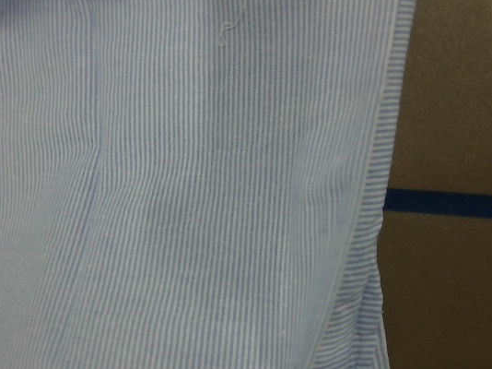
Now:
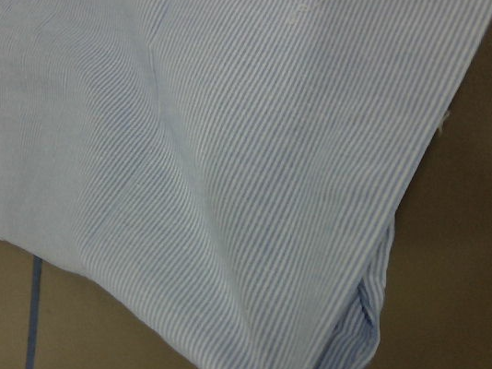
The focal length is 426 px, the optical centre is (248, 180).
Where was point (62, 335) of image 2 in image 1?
out of view
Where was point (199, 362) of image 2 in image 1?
out of view
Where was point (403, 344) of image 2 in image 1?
out of view
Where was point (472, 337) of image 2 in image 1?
out of view
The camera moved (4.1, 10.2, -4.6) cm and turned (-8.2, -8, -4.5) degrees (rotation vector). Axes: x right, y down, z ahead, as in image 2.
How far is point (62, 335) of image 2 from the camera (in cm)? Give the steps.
In image 1: out of view, so can't triangulate
Estimated depth ≈ 32.6 cm
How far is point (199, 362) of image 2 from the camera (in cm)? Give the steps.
In image 1: out of view, so can't triangulate
Estimated depth ≈ 18.7 cm
